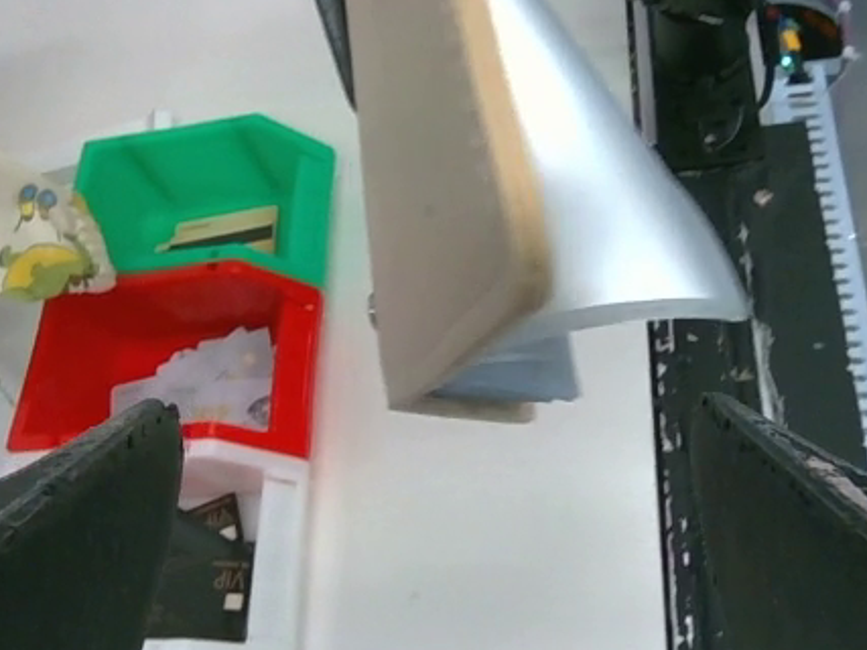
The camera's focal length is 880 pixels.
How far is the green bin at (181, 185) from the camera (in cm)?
64.6
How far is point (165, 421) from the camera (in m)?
0.140
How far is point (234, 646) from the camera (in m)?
0.471
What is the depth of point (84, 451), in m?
0.116
